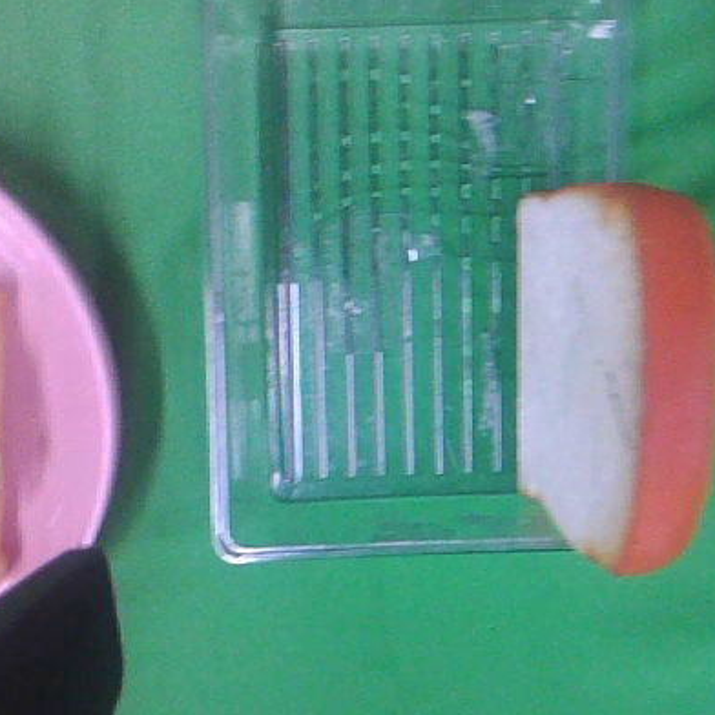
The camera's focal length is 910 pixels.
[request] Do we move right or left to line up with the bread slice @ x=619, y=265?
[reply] right
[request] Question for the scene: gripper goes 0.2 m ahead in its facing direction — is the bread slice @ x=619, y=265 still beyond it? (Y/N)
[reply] N
